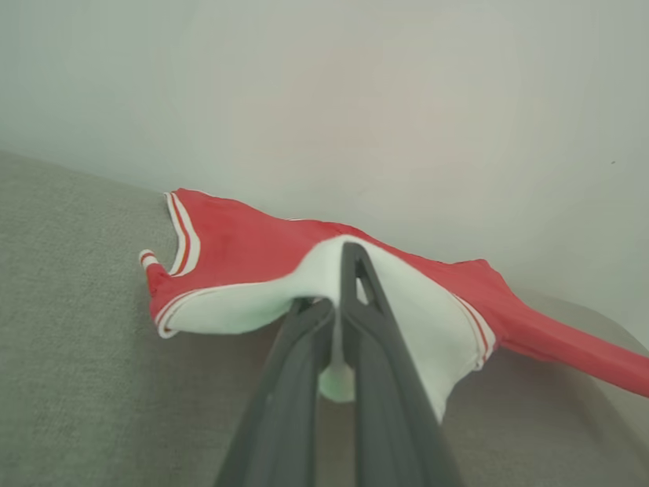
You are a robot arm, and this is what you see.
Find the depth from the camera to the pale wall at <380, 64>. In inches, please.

17.7 inches

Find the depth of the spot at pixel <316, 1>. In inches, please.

15.7 inches

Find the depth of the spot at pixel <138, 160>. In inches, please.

17.9 inches

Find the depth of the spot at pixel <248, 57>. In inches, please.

16.4 inches

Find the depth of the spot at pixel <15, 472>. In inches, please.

5.5 inches

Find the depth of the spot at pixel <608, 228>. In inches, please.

27.0 inches

